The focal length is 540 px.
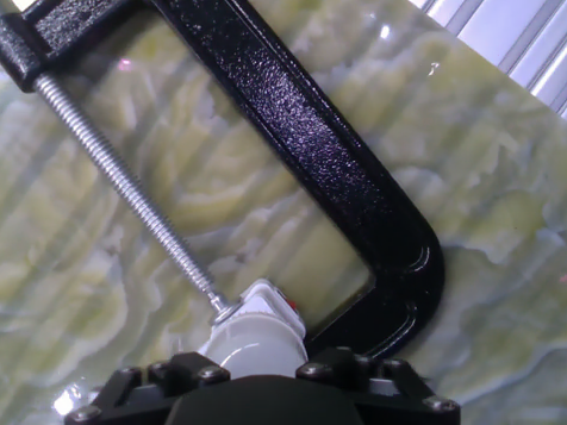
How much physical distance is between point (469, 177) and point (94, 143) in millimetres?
226

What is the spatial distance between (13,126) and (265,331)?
21.7 cm

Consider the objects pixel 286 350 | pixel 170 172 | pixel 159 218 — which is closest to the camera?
pixel 286 350

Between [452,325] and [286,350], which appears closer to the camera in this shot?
[286,350]

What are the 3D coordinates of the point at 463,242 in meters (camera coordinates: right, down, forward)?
(0.111, 0.018, 0.335)

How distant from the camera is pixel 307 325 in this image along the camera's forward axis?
1.110 ft

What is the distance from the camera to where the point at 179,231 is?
336mm

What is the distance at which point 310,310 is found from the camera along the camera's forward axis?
1.110ft

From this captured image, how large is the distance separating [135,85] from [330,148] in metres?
0.127

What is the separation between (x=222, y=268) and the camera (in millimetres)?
338

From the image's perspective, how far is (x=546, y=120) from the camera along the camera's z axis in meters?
0.332

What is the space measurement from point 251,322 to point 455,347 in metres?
0.161

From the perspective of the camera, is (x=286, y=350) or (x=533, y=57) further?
(x=533, y=57)

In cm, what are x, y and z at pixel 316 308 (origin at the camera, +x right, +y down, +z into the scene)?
(2.1, 6.1, 33.8)

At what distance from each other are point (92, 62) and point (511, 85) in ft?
0.844

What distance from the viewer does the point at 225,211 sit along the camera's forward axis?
336 mm

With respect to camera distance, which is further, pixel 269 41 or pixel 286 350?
pixel 269 41

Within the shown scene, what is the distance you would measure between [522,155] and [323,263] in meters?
0.138

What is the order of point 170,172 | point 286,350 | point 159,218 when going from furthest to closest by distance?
point 170,172 > point 159,218 > point 286,350

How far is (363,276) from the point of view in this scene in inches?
13.29

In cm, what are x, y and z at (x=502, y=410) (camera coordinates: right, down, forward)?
(13.6, 12.3, 34.1)

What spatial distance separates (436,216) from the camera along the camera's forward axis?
0.335 meters

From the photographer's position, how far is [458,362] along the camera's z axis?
33.9 centimetres
